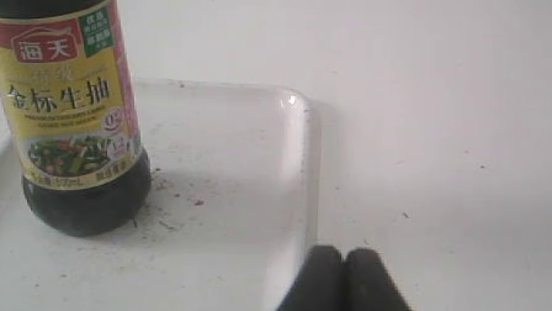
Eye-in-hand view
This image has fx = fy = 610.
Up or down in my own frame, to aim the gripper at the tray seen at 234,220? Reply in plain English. For pointing at the tray seen at 234,220, the required vertical shift in the gripper's frame is down.
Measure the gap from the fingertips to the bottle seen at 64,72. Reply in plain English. The straight-line distance between the gripper tips and the bottle seen at 64,72 is 22.2 centimetres.
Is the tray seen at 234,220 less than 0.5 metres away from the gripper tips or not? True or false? True
